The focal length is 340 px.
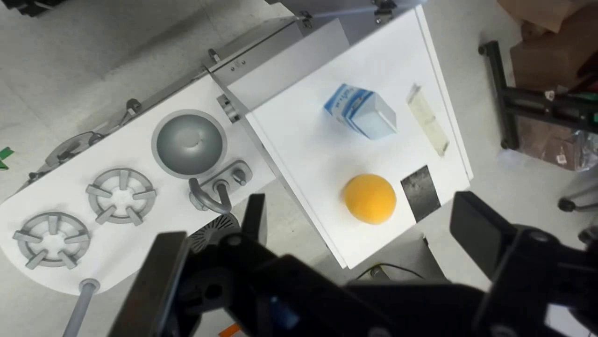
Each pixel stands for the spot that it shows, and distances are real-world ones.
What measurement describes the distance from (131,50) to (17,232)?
62.7cm

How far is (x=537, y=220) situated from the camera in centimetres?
205.3

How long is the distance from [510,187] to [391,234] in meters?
1.663

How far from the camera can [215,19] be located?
112.5 centimetres

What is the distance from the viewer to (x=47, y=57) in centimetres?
101.8

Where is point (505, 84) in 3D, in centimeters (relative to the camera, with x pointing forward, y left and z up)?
(149.6, -90.1, 36.5)

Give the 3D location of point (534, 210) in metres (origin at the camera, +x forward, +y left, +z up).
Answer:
(2.008, -1.379, -0.243)

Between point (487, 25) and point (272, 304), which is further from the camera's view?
point (487, 25)

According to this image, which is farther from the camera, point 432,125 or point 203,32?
point 203,32

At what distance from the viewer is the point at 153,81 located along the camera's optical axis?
1131mm

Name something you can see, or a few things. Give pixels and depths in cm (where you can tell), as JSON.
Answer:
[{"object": "blue-and-white milk carton", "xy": [359, 112], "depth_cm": 35.3}, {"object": "sink", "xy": [189, 143], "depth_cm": 78.5}, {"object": "faucet", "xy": [222, 197]}]

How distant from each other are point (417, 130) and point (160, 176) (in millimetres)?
558

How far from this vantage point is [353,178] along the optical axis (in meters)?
0.484

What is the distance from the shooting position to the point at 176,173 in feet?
2.534

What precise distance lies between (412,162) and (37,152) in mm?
1166

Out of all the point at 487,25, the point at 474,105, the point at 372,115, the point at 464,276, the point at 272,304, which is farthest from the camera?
the point at 464,276

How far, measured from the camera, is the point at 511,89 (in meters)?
1.458

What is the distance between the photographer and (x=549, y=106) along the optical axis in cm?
132.7
